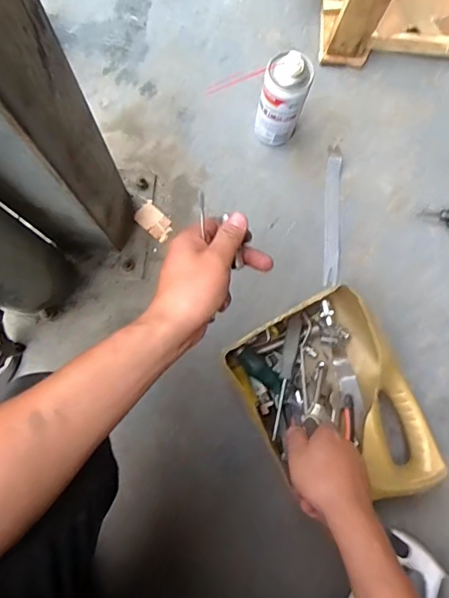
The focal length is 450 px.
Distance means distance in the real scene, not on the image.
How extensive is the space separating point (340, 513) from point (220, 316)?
0.35 metres

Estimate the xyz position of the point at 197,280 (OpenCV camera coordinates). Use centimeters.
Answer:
(-2.2, -1.7, 36.2)

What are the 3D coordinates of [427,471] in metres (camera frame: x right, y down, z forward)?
(0.264, 0.219, 0.621)

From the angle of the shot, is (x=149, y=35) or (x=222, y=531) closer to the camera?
(x=222, y=531)

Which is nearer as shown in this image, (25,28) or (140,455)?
(25,28)

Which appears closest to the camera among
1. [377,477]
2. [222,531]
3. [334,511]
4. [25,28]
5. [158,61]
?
[25,28]

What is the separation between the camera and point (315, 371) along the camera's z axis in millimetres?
674

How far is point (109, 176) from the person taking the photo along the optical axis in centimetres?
55.9

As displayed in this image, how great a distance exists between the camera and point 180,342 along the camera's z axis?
1.188ft

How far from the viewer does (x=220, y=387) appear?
0.69 meters

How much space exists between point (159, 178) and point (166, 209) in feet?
0.17

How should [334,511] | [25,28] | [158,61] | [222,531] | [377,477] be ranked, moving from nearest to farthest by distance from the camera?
[25,28] < [334,511] < [377,477] < [222,531] < [158,61]

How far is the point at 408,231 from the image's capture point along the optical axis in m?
0.72

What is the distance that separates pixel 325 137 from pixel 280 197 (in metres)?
0.13

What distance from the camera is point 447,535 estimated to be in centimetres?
69.7

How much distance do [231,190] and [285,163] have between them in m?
0.10

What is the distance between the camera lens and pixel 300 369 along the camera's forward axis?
668 mm

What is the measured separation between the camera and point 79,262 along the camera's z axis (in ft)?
2.20

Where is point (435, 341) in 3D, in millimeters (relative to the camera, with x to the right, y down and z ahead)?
(321, 60, 706)

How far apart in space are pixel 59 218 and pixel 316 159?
0.42 m

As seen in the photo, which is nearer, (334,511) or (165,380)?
(334,511)

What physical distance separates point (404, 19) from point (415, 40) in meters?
0.04

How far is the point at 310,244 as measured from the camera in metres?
0.71
